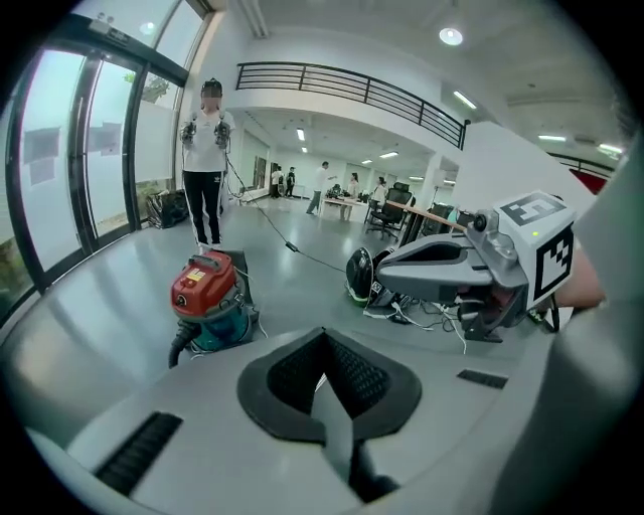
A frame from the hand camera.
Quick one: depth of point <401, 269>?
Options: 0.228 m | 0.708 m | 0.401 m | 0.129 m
0.129 m
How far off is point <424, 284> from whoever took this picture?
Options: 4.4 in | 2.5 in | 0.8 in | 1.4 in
4.4 in
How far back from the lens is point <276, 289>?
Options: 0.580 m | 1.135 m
1.135 m
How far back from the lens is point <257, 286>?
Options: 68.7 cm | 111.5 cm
111.5 cm
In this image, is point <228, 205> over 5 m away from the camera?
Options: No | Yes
No
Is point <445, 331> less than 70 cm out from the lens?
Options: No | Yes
No
